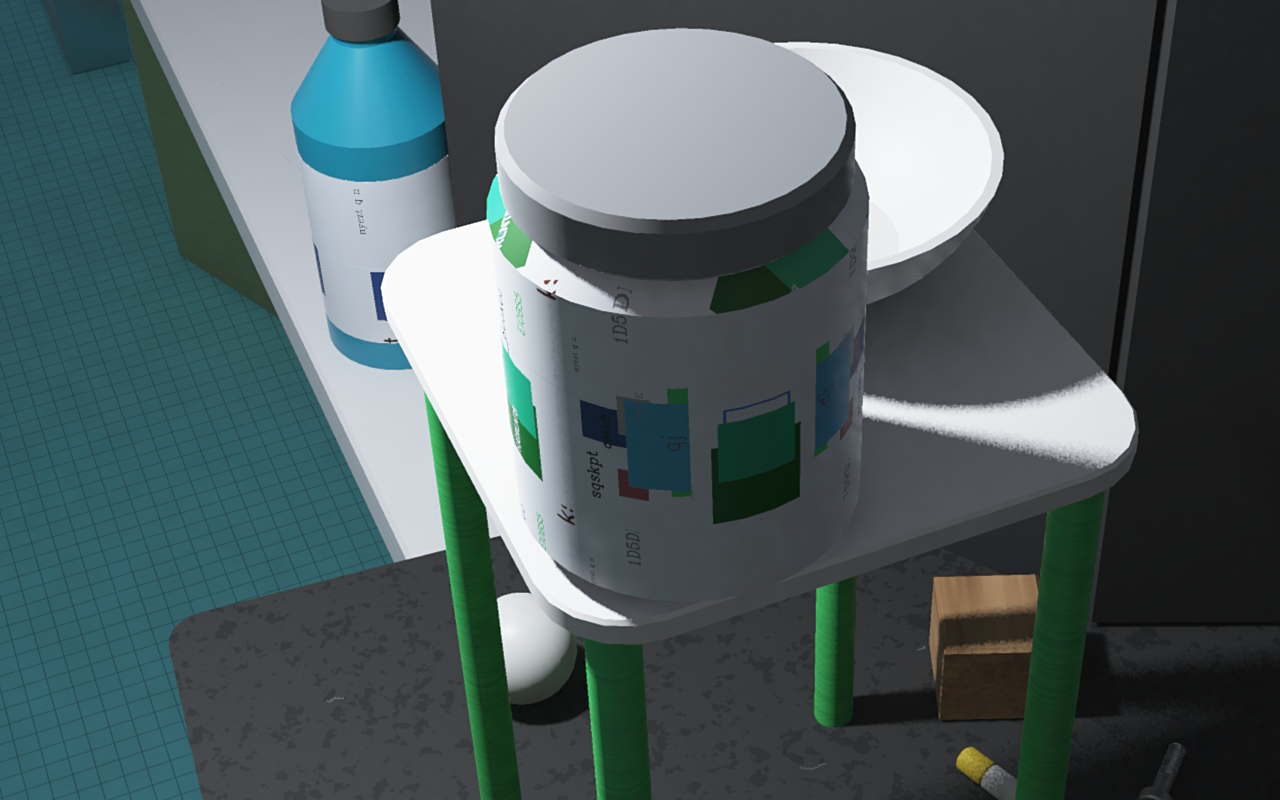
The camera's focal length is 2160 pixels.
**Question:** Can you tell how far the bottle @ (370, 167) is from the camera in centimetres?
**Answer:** The camera's distance to the bottle @ (370, 167) comes out to 86.3 cm.

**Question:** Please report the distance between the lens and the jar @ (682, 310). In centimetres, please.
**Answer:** The depth of the jar @ (682, 310) is 42.6 cm.

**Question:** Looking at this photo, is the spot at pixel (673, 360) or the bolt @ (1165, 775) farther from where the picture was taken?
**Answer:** Of the spot at pixel (673, 360) and the bolt @ (1165, 775), the one sitting further away is the bolt @ (1165, 775).

